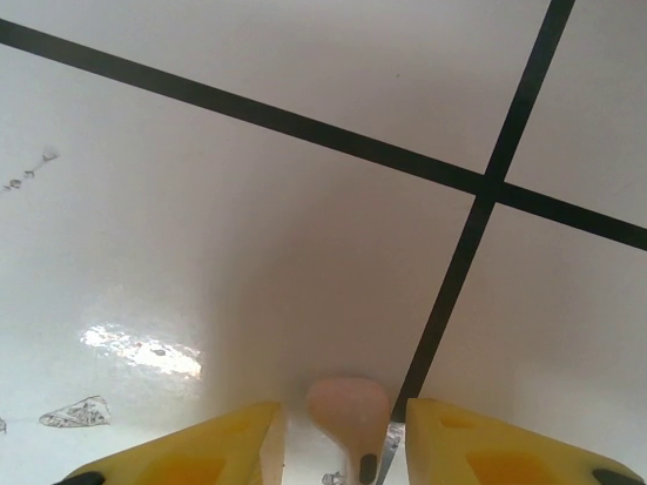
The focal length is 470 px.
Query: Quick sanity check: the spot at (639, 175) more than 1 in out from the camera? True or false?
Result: true
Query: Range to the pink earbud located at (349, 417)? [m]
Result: roughly 0.091 m
